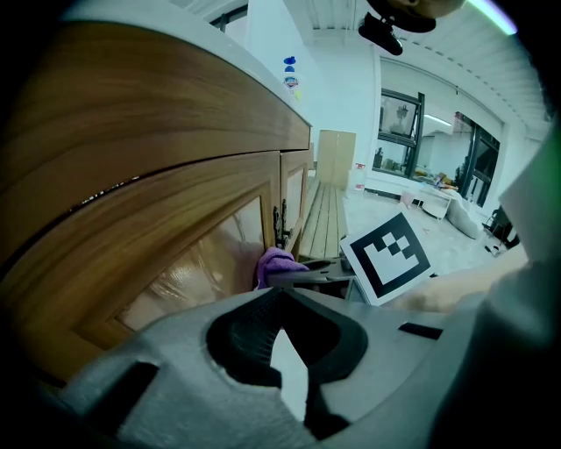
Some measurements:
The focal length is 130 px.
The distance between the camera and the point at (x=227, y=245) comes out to 0.122 m.
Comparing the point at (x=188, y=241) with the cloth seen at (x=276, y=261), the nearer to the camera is the point at (x=188, y=241).
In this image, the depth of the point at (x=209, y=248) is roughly 0.099 m.
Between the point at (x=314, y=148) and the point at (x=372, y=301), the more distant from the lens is the point at (x=314, y=148).
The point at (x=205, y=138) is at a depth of 0.066 m.
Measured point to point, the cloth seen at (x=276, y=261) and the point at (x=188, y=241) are 0.124 m apart.
